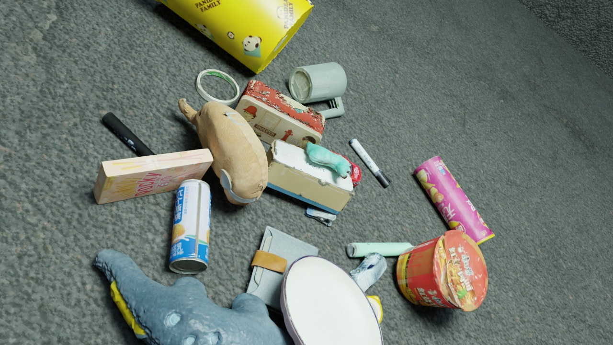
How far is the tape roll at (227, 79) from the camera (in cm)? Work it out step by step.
Opposite edges: (195, 87), (239, 87)
Real span parallel to the image plane ≈ 8.6 cm
Span in the image = 239 - 195 = 44 px
Focal length ≈ 440 px
Depth = focal length · real span / span in the image = 440 · 8.6 / 44 = 86.0 cm
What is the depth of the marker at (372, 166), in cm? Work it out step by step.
Opposite edges: (351, 139), (388, 186)
Real span parallel to the image plane ≈ 13.0 cm
Span in the image = √((388 - 351)² + (186 - 139)²) = 60 px
Depth = focal length · real span / span in the image = 440 · 13.0 / 60 = 95.3 cm
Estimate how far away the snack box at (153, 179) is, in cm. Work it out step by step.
Opposite edges: (95, 184), (212, 162)
Real span parallel to the image plane ≈ 17.6 cm
Span in the image = √((212 - 95)² + (184 - 162)²) = 119 px
Depth = focal length · real span / span in the image = 440 · 17.6 / 119 = 65.1 cm
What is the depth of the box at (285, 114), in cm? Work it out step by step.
Opposite edges: (239, 99), (320, 142)
Real span parallel to the image plane ≈ 17.5 cm
Span in the image = √((320 - 239)² + (142 - 99)²) = 92 px
Depth = focal length · real span / span in the image = 440 · 17.5 / 92 = 83.7 cm
